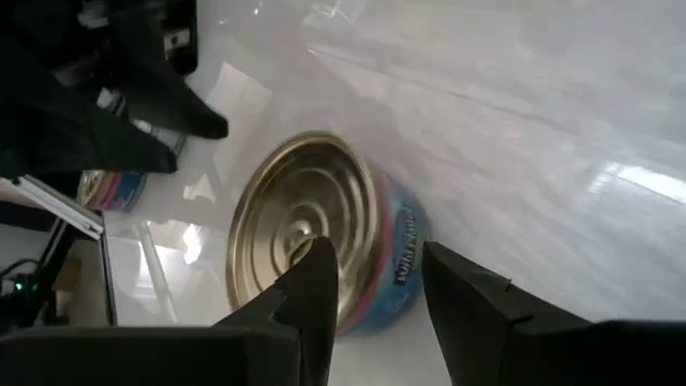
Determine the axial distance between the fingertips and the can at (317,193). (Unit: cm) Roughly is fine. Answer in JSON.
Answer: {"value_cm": 4}
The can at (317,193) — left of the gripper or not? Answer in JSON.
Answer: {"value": true}
